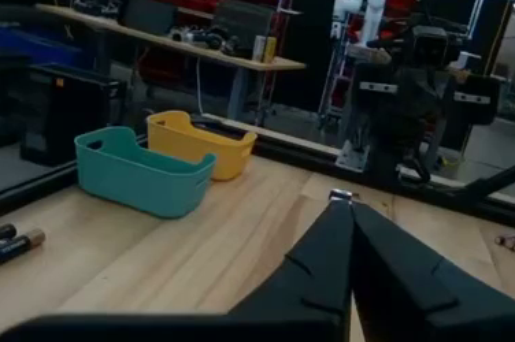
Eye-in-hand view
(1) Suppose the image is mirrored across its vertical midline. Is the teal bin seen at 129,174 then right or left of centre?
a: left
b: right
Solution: b
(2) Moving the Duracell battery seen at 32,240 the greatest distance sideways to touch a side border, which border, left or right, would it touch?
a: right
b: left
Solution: a
